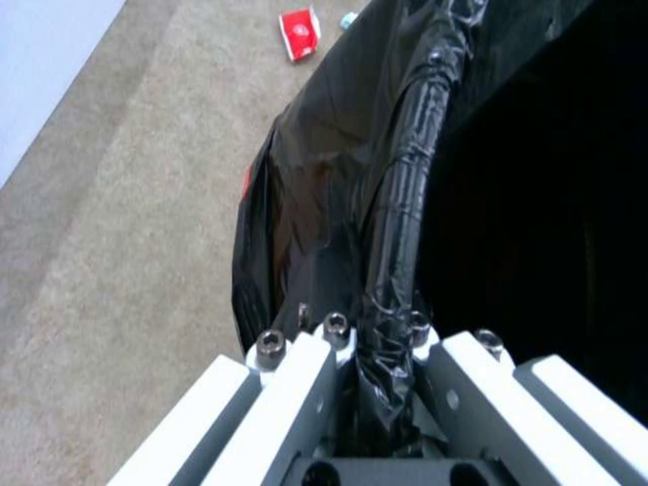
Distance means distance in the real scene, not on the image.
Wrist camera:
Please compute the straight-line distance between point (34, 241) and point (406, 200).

Approx. 0.647 meters.

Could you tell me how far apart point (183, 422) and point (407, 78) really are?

Approx. 0.085 meters.

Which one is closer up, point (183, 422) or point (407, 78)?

Point (183, 422).

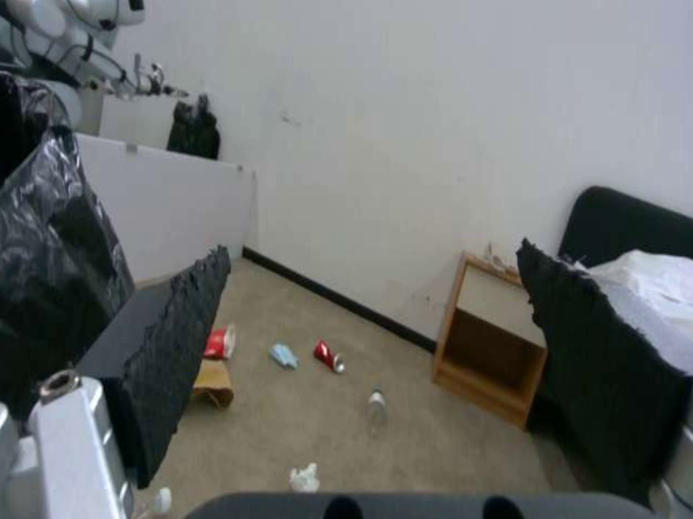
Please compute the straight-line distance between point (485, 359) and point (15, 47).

Approx. 2.113 meters.

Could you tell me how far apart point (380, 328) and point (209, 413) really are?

Approx. 1.088 meters.

